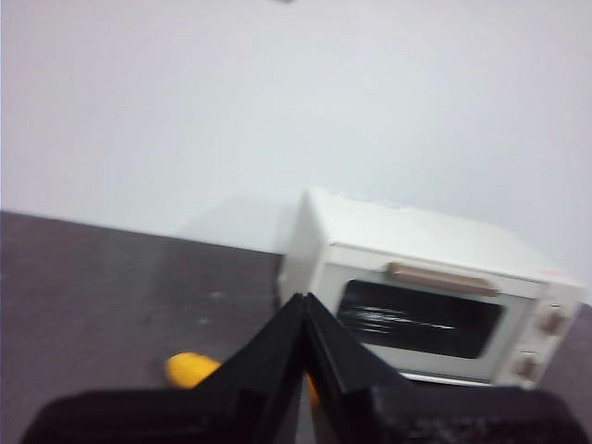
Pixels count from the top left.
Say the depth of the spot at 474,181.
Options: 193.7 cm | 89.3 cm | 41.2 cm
89.3 cm
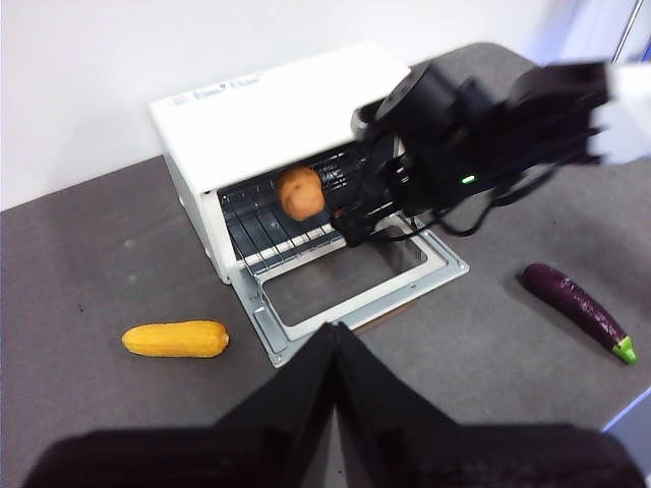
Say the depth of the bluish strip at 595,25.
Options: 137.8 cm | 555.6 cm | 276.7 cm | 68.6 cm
137.8 cm
